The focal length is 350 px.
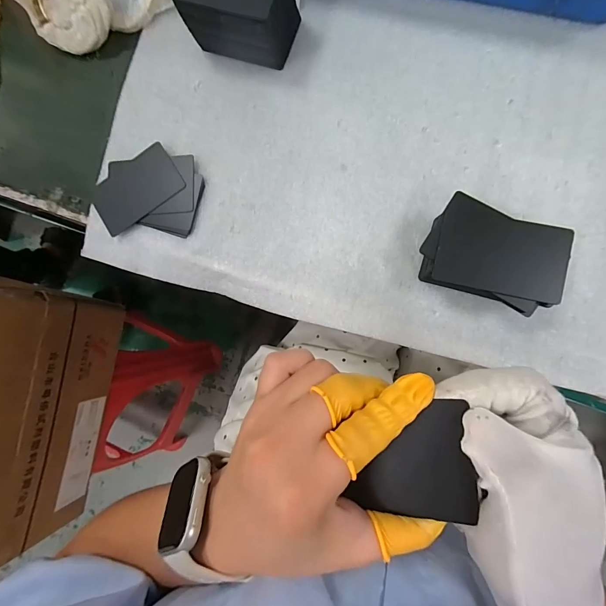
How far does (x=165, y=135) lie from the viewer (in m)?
0.323

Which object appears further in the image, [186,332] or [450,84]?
[186,332]

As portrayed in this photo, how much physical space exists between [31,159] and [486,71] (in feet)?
1.416

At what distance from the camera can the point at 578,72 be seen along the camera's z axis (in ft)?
0.916

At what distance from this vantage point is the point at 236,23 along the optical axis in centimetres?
27.6

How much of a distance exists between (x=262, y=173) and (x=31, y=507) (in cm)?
60.0

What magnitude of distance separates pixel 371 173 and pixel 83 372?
1.894 feet

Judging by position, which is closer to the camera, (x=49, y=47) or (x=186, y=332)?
(x=49, y=47)

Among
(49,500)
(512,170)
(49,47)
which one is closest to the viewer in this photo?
(512,170)

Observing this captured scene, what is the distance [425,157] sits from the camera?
11.50 inches

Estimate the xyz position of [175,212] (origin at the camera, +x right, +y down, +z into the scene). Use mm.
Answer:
(-117, -84, 317)

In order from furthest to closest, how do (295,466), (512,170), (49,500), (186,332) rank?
1. (186,332)
2. (49,500)
3. (512,170)
4. (295,466)

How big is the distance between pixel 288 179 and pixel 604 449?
117.1cm

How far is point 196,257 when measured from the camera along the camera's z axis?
0.319m

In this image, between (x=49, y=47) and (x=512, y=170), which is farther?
(x=49, y=47)

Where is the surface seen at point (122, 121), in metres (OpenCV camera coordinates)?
(-0.171, -0.173, 0.328)

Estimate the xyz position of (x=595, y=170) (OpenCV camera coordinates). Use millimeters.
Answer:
(231, -105, 270)

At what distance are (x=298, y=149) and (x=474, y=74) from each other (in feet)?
0.527

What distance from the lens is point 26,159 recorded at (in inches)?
13.59

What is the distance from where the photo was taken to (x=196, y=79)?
0.327 m

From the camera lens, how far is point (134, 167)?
320 mm

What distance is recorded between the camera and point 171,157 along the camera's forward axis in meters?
0.316

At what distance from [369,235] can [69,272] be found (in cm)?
118.0
